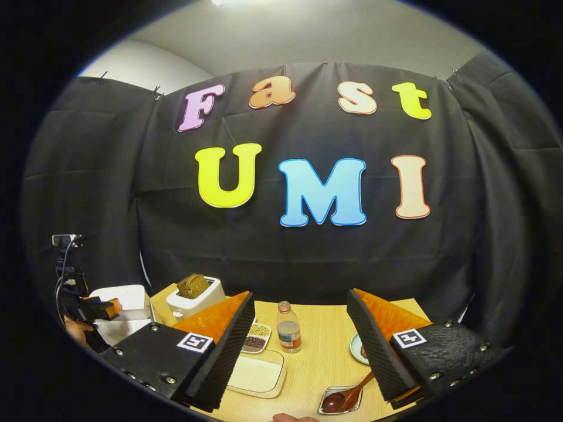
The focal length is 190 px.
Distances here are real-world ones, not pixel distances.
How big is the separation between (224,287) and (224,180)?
1.832ft

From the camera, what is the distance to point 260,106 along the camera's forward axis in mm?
726

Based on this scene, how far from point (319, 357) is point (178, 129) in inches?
47.65

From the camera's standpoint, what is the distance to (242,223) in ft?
2.523

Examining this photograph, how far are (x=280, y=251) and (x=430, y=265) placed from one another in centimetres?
66.7

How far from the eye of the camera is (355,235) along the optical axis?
0.680 meters

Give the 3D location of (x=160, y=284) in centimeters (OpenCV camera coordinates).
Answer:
(-73.5, 48.7, 87.9)

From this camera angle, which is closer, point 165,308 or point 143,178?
point 165,308

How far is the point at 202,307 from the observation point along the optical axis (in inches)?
17.70

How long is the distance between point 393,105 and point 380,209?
1.834 ft

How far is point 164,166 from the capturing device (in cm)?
81.7

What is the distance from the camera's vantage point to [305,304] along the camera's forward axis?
73.5 centimetres

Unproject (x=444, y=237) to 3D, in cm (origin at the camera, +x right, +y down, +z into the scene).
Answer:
(69.2, 12.7, 57.3)

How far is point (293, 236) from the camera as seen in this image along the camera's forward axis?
731 mm

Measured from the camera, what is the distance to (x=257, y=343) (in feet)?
1.404

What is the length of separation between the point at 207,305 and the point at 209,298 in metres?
0.026

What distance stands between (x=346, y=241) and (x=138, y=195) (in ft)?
3.532

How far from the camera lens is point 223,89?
0.743m

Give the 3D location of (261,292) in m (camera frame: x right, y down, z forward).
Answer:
(-0.095, 0.412, 0.773)

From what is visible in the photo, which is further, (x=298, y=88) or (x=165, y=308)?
(x=298, y=88)
